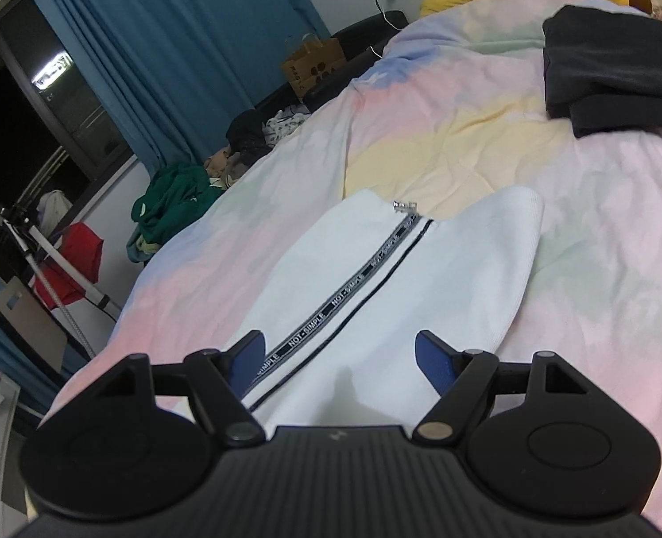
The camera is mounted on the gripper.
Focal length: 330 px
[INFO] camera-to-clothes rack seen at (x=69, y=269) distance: 865 mm
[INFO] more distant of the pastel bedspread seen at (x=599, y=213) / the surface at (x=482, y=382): the pastel bedspread seen at (x=599, y=213)
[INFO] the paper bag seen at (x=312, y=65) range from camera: 1431 mm
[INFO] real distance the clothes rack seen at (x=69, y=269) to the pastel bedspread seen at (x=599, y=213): 1298 mm
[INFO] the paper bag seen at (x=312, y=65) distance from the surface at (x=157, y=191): 966 mm
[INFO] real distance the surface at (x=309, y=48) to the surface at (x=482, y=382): 1776 mm
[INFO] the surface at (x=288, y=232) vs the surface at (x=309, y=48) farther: the surface at (x=309, y=48)
